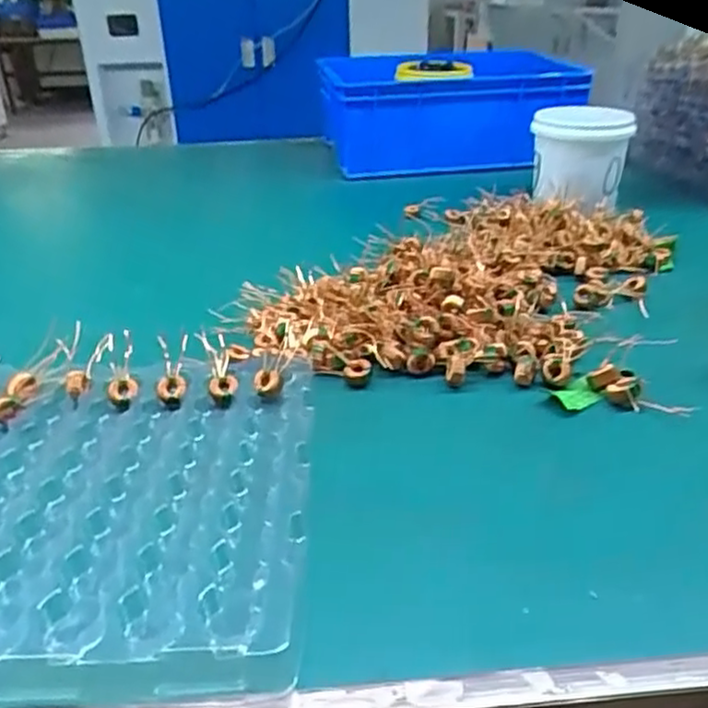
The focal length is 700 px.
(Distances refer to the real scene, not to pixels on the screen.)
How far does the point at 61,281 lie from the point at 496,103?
102.7cm

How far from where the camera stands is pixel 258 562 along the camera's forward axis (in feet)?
1.177

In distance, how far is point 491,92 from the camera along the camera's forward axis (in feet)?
3.387

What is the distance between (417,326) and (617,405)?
16.0 cm

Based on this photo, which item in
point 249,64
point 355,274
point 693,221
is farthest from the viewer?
point 249,64

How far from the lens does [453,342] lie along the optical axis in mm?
563

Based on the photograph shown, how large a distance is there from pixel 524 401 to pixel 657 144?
2.299ft

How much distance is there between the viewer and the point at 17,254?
5.034 feet

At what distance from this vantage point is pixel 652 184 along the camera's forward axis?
1115mm

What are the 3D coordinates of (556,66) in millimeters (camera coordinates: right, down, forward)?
(294, -418, 1024)

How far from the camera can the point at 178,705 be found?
295 mm

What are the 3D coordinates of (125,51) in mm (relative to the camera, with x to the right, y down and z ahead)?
(-758, -1006, 2338)

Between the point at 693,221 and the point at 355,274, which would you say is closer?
the point at 355,274

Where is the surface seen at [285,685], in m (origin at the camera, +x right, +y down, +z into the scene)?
(-0.029, 0.142, 0.302)

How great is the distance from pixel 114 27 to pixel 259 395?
224.1 cm

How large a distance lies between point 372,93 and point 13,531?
0.818 meters

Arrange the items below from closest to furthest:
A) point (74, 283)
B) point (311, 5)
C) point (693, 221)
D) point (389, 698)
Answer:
point (389, 698) → point (693, 221) → point (74, 283) → point (311, 5)

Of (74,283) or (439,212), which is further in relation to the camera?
(74,283)

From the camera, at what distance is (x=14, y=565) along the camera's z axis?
0.370 m

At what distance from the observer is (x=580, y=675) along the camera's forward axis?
0.305 metres

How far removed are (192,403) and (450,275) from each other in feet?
0.839

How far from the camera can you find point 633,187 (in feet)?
3.644

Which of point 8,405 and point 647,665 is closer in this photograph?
point 647,665
